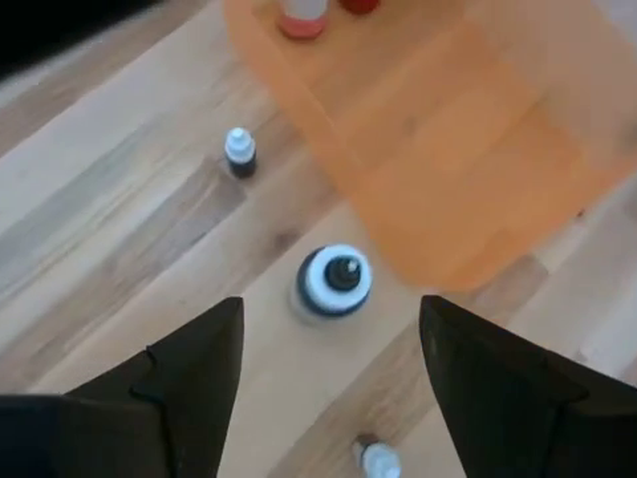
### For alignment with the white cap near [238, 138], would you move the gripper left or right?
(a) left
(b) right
a

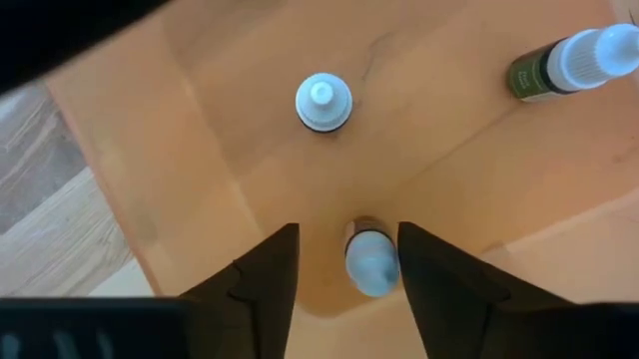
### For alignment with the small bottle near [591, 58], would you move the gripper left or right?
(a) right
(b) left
a

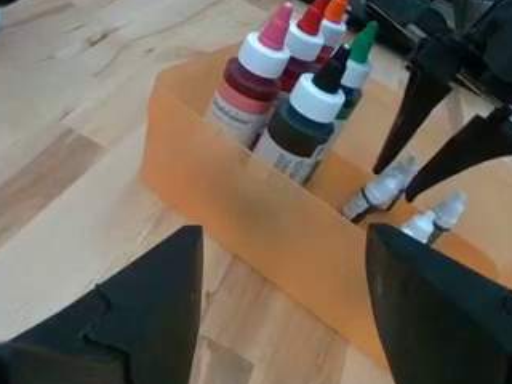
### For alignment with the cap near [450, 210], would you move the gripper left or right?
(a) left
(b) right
b

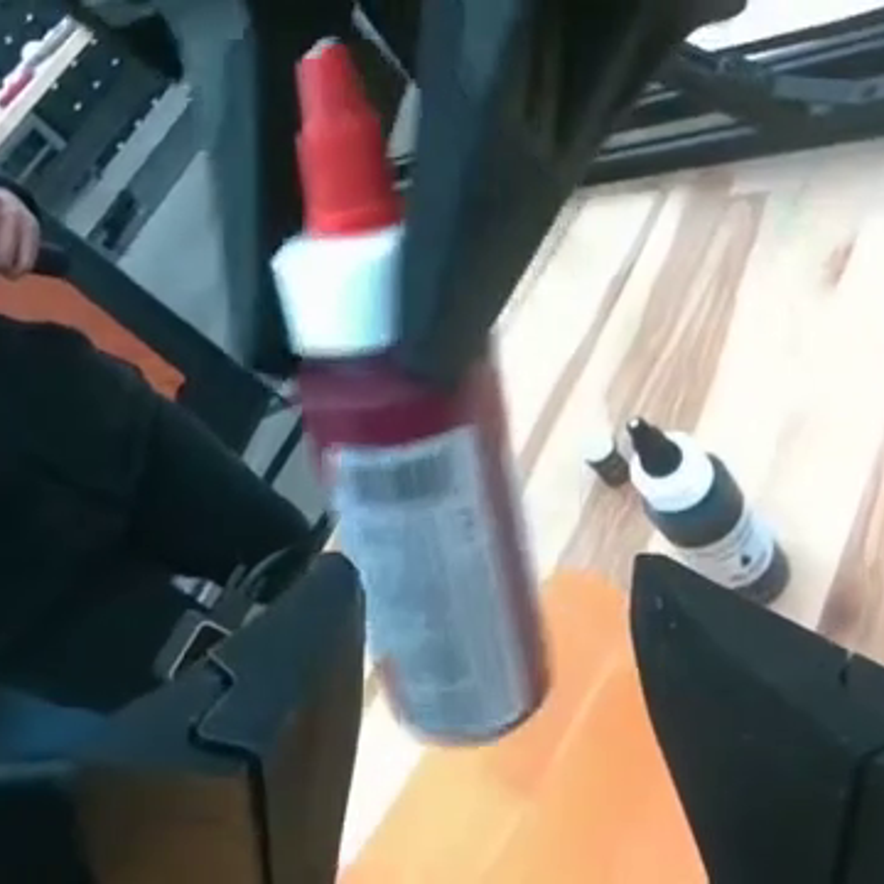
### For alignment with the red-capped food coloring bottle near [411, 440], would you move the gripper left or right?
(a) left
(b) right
a

